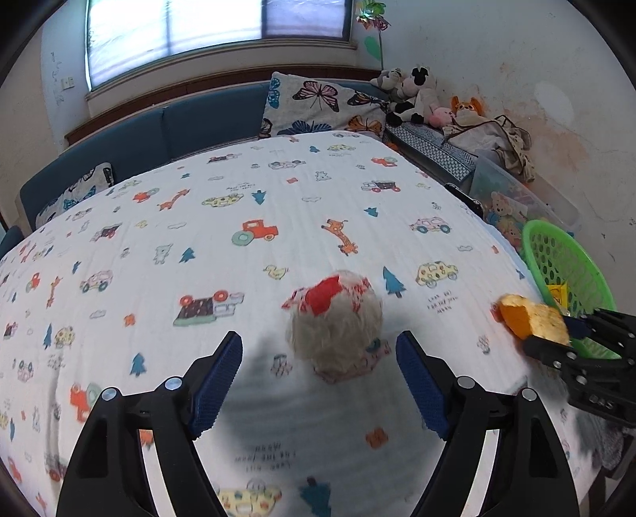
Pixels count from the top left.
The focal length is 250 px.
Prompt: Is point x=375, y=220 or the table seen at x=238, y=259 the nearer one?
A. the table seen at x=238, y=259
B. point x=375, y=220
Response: A

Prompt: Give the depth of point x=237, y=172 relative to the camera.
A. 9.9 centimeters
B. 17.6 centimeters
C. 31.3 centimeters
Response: C

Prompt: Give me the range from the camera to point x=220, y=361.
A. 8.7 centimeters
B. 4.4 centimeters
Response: A

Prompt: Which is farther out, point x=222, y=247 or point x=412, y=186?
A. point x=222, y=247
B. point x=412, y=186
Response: B

